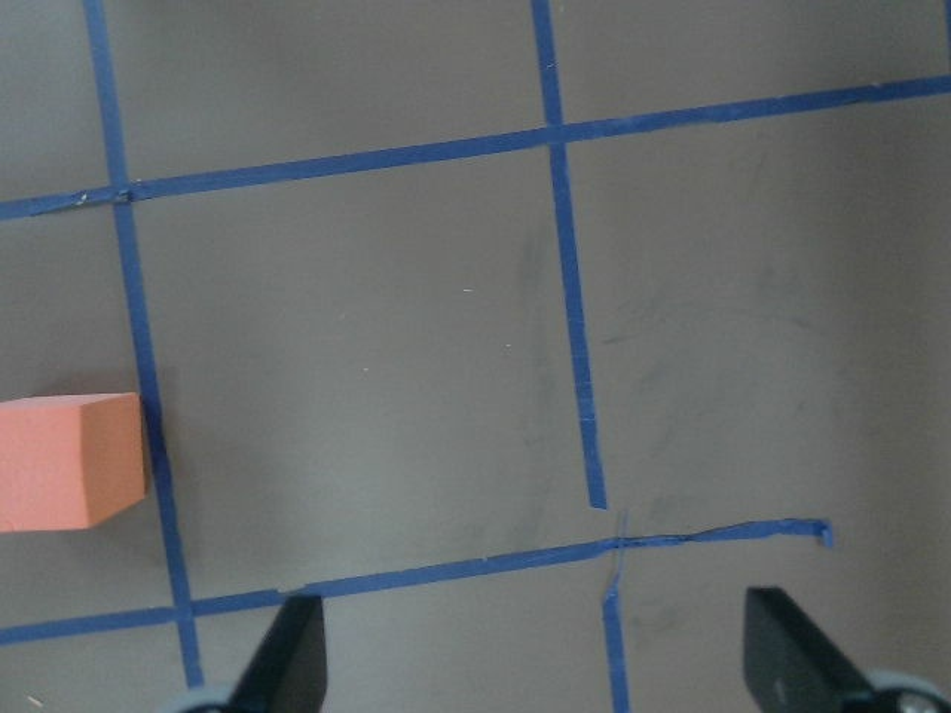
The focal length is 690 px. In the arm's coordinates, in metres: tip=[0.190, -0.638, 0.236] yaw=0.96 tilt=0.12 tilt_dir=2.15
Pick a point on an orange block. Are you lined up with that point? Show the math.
Orange block: at (70, 449)
Spot straight below the gripper: (486, 462)
Error right in the image ≈ -0.200 m
Error up in the image ≈ 0.021 m
Image right, in the arm's axes = (cos(yaw), sin(yaw)) = (cos(0.96), sin(0.96)) = (0.574, 0.819)
Image up, in the arm's axes = (-sin(yaw), cos(yaw)) = (-0.819, 0.574)
Move = error right × image right + error up × image up = -0.200 × (0.574, 0.819) + 0.021 × (-0.819, 0.574) = (-0.132, -0.152) m
Goal = tip + move = (0.190, -0.638) + (-0.132, -0.152) = (0.058, -0.790) m
Distance to move = √((-0.132)² + (-0.152)²) = 0.201 m
Lined up (within 0.02 m)? 0.201 ≥ 0.02, so no
